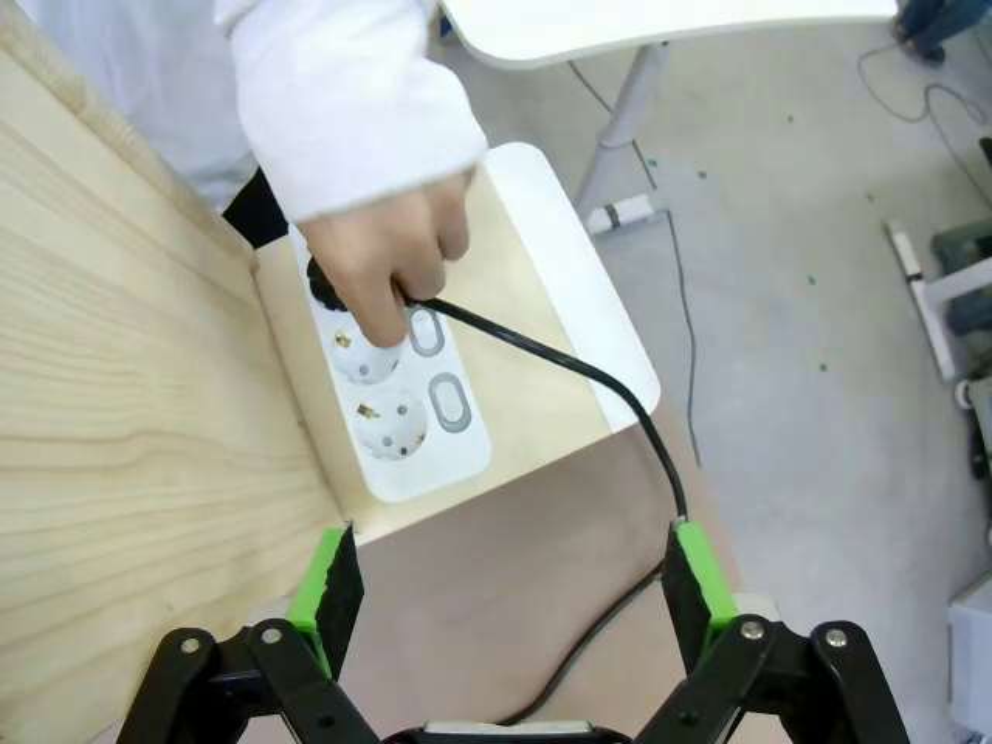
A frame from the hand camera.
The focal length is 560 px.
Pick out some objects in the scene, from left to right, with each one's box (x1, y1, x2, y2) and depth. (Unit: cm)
1. light wooden box: [0, 0, 673, 744], 15.6 cm
2. white power strip: [290, 226, 491, 502], 28.7 cm
3. white table: [885, 220, 992, 409], 133.2 cm

